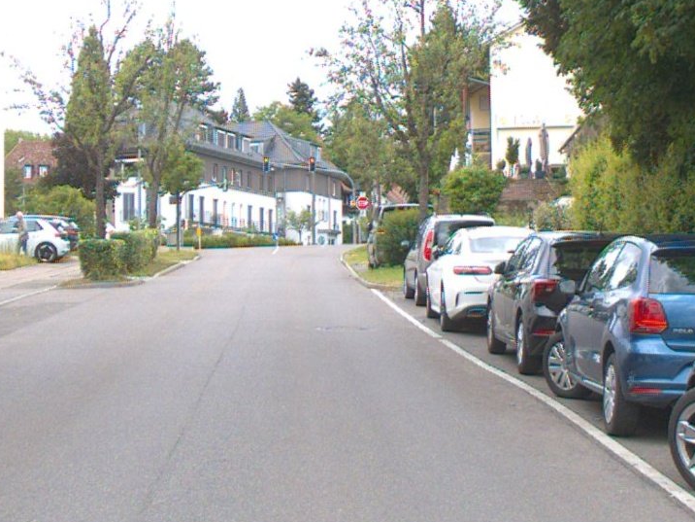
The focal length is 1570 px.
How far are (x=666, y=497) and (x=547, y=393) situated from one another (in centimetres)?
516

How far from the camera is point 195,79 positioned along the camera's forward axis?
5334cm

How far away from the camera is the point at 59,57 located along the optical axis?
1497 inches

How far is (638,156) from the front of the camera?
26.1m

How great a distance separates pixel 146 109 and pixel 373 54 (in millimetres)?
16688

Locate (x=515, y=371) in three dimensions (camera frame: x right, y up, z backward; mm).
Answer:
(1717, -1072, -16090)

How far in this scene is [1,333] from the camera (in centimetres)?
2170

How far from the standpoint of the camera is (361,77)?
39.0 metres

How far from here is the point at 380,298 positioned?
29000 millimetres

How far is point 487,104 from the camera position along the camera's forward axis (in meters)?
72.3

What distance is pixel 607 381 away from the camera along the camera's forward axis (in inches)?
474

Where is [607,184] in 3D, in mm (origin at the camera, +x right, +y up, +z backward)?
(4689, 1317, -28374)

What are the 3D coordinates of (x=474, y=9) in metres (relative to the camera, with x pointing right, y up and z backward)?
(3.08, 5.84, -38.11)

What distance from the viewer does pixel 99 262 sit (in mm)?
38188
